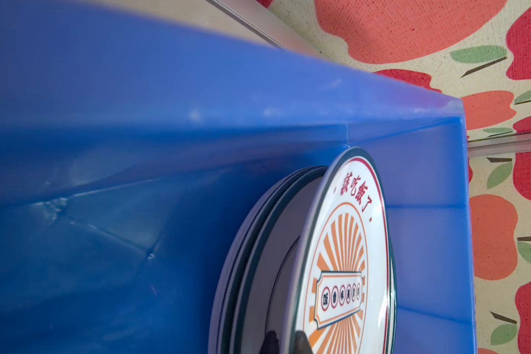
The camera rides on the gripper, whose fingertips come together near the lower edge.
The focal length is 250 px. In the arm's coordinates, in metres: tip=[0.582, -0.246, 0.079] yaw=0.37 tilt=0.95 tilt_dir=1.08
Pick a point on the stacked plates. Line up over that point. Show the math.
Stacked plates: at (236, 290)
Spot straight below the gripper: (208, 310)
Gap right in the image ≈ -0.010 m, ignoring height (the point only appears right of the landing spot because of the viewpoint)
Gap up in the image ≈ 0.018 m
Image right, in the arm's axes = (cos(yaw), sin(yaw)) = (cos(0.37), sin(0.37)) = (0.932, 0.362)
Image up, in the arm's axes = (-sin(yaw), cos(yaw)) = (-0.362, 0.932)
Move = gap right · image right + gap up · image up = -0.010 · (0.932, 0.362) + 0.018 · (-0.362, 0.932) = (-0.016, 0.013) m
Target = tip + move = (0.582, -0.246) + (-0.016, 0.013) = (0.566, -0.233) m
Distance to move = √((-0.016)² + 0.013²) = 0.021 m
Lined up already (within 0.02 m)? 0.021 ≥ 0.02, so no
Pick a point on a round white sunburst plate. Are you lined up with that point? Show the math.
Round white sunburst plate: at (344, 275)
Spot straight below the gripper: (208, 310)
Gap right in the image ≈ 0.081 m
Gap up in the image ≈ 0.009 m
Image right, in the arm's axes = (cos(yaw), sin(yaw)) = (cos(0.37), sin(0.37)) = (0.932, 0.362)
Image up, in the arm's axes = (-sin(yaw), cos(yaw)) = (-0.362, 0.932)
Move = gap right · image right + gap up · image up = 0.081 · (0.932, 0.362) + 0.009 · (-0.362, 0.932) = (0.072, 0.038) m
Target = tip + move = (0.582, -0.246) + (0.072, 0.038) = (0.654, -0.208) m
Distance to move = √(0.072² + 0.038²) = 0.081 m
Lined up (within 0.02 m)? 0.081 ≥ 0.02, so no
